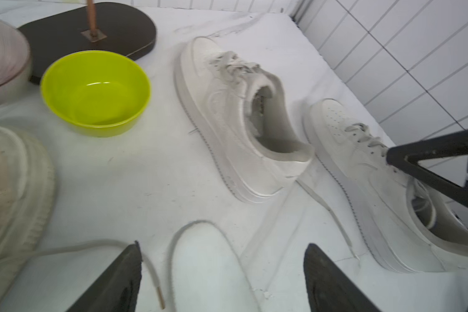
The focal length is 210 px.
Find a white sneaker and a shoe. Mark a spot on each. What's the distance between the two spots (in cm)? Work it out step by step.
White sneaker: pixel (231, 96), depth ≈ 25.1 cm
Shoe: pixel (417, 238), depth ≈ 26.0 cm
Offset in the image plane ≈ 28.1 cm
Depth offset = 26.0 - 25.1 = 0.9 cm
Distance = sqrt(offset in the image plane^2 + depth offset^2) = sqrt(28.1^2 + 0.9^2) = 28.1 cm
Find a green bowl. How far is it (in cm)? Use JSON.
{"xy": [95, 87], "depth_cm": 28.3}
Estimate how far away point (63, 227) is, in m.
0.209
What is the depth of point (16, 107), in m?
0.248
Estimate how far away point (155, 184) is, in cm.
25.9
